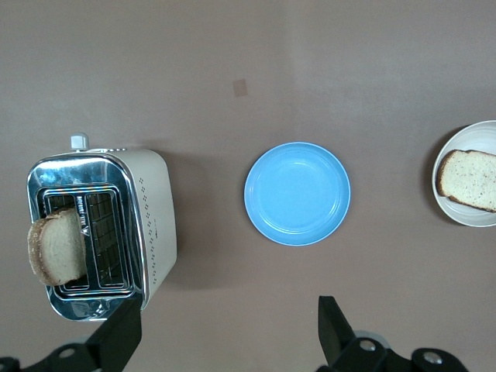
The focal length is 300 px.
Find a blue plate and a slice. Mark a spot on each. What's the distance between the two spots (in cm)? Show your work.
Blue plate: at (297, 187), depth ≈ 57.6 cm
Slice: at (56, 243), depth ≈ 39.8 cm
Difference in the image plane ≈ 35.7 cm
Depth difference = 57.6 - 39.8 = 17.8 cm
Distance = sqrt(difference in the image plane^2 + depth difference^2) = sqrt(35.7^2 + 17.8^2) = 39.9 cm
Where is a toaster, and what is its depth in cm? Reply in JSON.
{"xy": [118, 187], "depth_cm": 40.7}
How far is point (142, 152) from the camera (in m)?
0.52
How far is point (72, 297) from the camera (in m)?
0.44
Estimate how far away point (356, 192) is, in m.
0.58
